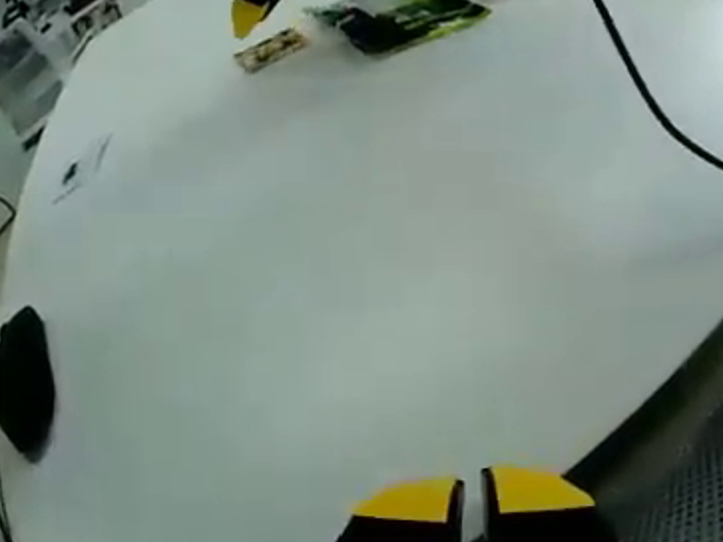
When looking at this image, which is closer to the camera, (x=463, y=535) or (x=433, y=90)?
(x=463, y=535)

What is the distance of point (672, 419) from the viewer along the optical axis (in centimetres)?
11.8

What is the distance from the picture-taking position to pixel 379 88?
0.870 ft

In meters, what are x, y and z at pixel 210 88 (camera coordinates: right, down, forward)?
(-0.144, -0.157, 0.336)

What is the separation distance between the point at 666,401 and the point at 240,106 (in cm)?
32.5

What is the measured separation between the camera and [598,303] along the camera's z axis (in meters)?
0.150

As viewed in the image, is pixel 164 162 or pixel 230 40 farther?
pixel 230 40

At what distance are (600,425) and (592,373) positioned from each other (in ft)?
0.067

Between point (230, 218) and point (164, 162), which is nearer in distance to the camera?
point (230, 218)

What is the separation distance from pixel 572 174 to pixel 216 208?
19.8 cm

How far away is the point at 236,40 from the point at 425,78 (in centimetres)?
25.1

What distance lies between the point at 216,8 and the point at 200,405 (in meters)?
0.564

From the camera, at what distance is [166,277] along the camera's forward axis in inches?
8.69

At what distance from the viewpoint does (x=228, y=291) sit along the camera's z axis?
203 millimetres

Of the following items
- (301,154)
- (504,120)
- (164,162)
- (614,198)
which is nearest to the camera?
(614,198)

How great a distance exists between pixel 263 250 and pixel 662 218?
0.643ft

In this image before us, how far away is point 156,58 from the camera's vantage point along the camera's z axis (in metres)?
0.447

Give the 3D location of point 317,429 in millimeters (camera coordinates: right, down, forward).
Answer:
(-19, 60, 155)

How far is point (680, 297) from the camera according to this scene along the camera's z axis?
13.9 centimetres

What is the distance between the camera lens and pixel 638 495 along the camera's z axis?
0.357 ft

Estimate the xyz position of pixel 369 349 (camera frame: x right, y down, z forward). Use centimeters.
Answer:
(0.3, 3.1, 16.7)

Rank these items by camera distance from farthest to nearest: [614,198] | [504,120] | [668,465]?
[504,120] > [614,198] > [668,465]

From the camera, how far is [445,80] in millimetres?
254
